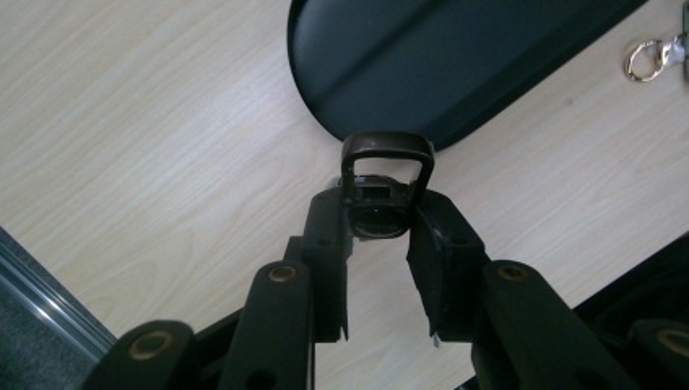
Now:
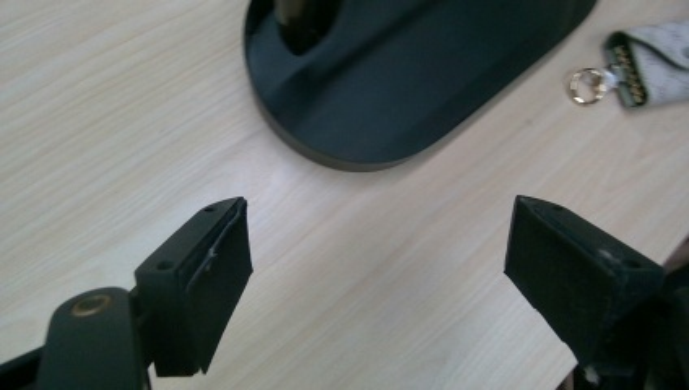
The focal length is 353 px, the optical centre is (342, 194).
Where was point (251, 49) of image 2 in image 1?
[293, 39]
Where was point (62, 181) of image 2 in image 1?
[153, 163]
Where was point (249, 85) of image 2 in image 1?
[294, 73]
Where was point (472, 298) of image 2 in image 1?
hidden
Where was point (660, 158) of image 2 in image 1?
out of view
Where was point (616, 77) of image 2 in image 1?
[683, 49]
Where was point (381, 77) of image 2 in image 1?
[420, 59]
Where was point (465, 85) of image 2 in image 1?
[507, 64]
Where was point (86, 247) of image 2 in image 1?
[178, 214]
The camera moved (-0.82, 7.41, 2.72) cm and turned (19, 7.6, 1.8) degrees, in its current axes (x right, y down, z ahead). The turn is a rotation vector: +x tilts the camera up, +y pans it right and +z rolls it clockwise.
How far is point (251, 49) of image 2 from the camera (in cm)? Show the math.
Match in image 1: (293, 39)
Lens distortion: small
Corrected for the turn = (293, 39) rotated by (-19, -7.6, -1.8) degrees = (247, 165)
Disparity in y = 165 - 49 = 116 px
Pixels from centre = 165 - 194 = -29 px
Depth = (focal length * move down - pixels from centre * move ahead) / disparity = (353 * 7.41 - (-29) * 2.72) / 116 = (2615.73 - (-78.88)) / 116 = 2694.61 / 116 = 23.2 cm
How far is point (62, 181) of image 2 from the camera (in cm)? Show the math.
Match in image 1: (153, 163)
Lens distortion: small
Corrected for the turn = (153, 163) rotated by (-19, -7.6, -1.8) degrees = (81, 292)
Disparity in y = 292 - 181 = 111 px
Pixels from centre = 292 - 194 = 98 px
Depth = (focal length * move down - pixels from centre * move ahead) / disparity = (353 * 7.41 - 98 * 2.72) / 111 = (2615.73 - 266.56) / 111 = 2349.17 / 111 = 21.2 cm
